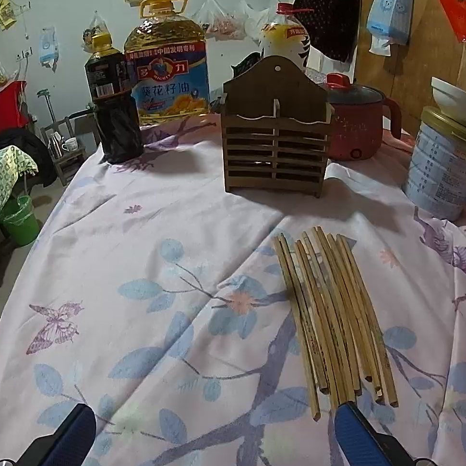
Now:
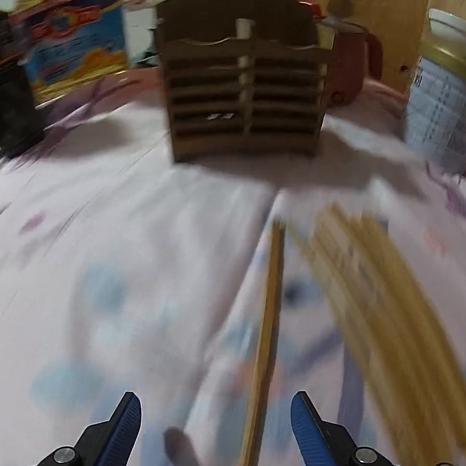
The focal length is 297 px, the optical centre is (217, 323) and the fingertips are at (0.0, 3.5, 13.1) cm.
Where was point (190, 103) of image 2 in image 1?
[239, 154]
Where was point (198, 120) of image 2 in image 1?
[243, 166]
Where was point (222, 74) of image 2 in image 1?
[259, 138]
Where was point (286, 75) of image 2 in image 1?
[299, 141]
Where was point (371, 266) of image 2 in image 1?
[328, 263]
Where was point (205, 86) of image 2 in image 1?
[248, 145]
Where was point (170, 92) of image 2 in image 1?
[226, 146]
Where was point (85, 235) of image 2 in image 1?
[165, 223]
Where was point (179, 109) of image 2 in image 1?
[232, 157]
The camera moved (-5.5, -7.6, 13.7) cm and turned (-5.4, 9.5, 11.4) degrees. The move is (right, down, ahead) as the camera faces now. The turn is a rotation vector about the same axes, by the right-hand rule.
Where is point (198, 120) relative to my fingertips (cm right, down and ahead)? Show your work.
In image 1: (243, 166)
Lens distortion: too large to triangulate
Depth by eye: about 20.8 cm
Right of the camera: about -1.6 cm
Down from the camera: about -17.1 cm
From the fingertips = (right, down, depth) - fingertips = (-1.6, -17.1, 20.8) - (0.0, 3.5, 13.1) = (-1.6, -20.6, 7.7) cm
Would the fingertips close on that exact spot? no
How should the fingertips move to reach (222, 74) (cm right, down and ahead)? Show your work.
In image 1: (259, 138)
Lens distortion: large, but it mostly cancels out here
Corrected for the turn = (259, 138) rotated by (5.4, -9.5, -11.4) degrees = (168, 97)
Shift in x = 168 - 222 = -54 px
Pixels from centre = 168 - 217 = -49 px
Depth = (focal length * move right - pixels from centre * move ahead) / shift = (297 * (-5.5) - (-49) * 13.7) / (-54) = (-1633.5 - (-671.3)) / (-54) = -962.2 / (-54) = 17.8 cm
Right of the camera: about 0.5 cm
Down from the camera: about -20.3 cm
From the fingertips = (right, down, depth) - fingertips = (0.5, -20.3, 17.8) - (0.0, 3.5, 13.1) = (0.5, -23.8, 4.7) cm
Would the fingertips close on that exact spot? no
